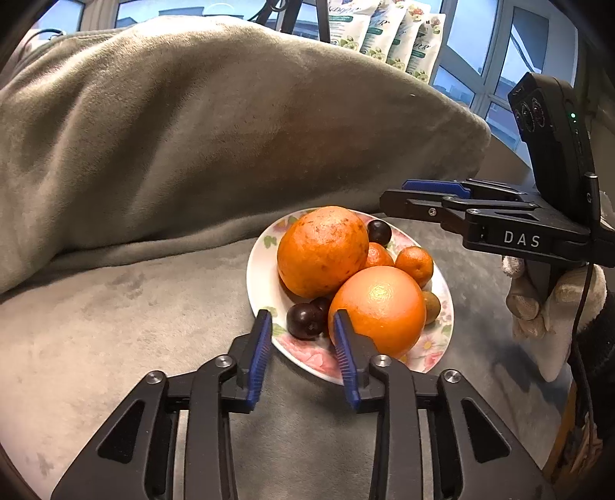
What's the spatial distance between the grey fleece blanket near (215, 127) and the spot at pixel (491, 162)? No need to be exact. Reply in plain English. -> Estimated: 0.58 metres.
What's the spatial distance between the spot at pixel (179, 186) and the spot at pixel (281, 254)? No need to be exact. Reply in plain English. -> Estimated: 0.10 metres.
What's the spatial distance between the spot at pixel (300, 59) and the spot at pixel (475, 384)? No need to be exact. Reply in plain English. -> Estimated: 0.31 metres.
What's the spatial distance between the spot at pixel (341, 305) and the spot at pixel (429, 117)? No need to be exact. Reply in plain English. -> Estimated: 0.26 metres.
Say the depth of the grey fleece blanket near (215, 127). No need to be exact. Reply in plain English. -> 0.15 metres from the camera.
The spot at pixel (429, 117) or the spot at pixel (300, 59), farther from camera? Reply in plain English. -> Looks like the spot at pixel (429, 117).
